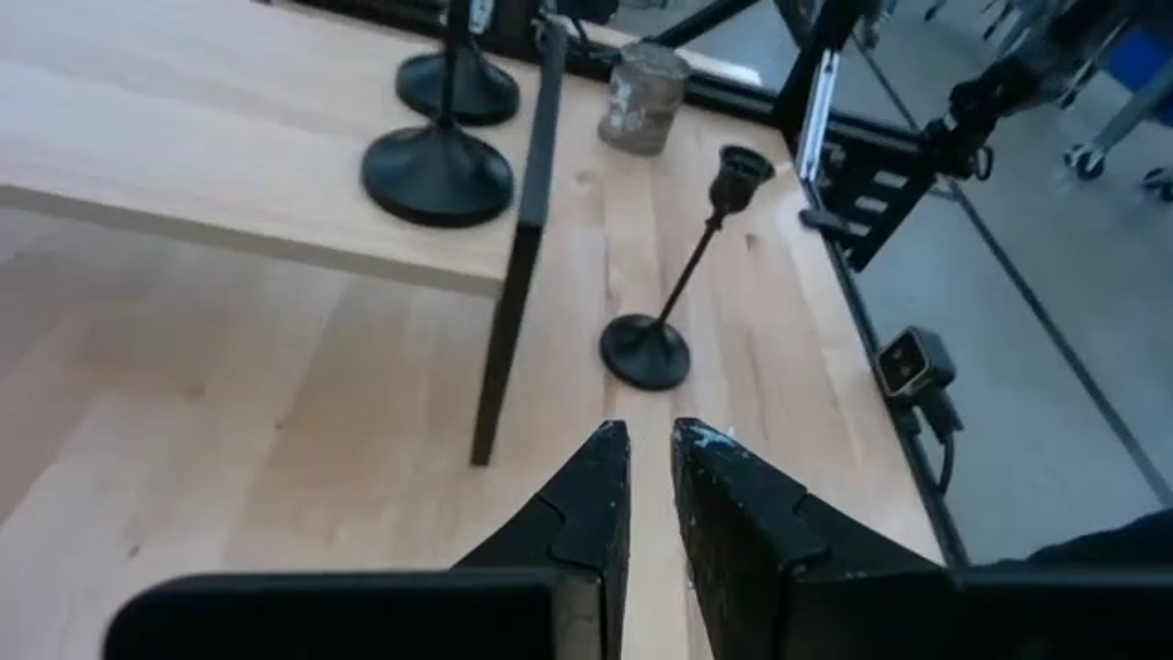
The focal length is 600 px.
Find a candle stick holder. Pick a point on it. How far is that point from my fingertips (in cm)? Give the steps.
Where the fingertips would meet: pixel (646, 440), depth: about 11.0 cm
Candle stick holder: pixel (646, 354), depth: about 42.4 cm
Forward = object depth - fingertip depth = 42.4 - 11.0 = 31.4 cm
Right of the fingertips: about 2.9 cm
Down from the fingertips: about -0.6 cm
Straight-line distance = sqrt(forward^2 + right^2 + down^2) = sqrt(31.4^2 + 2.9^2 + (-0.6)^2) = 31.5 cm
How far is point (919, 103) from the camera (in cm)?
322.8
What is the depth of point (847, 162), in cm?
79.8
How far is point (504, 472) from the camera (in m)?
0.35
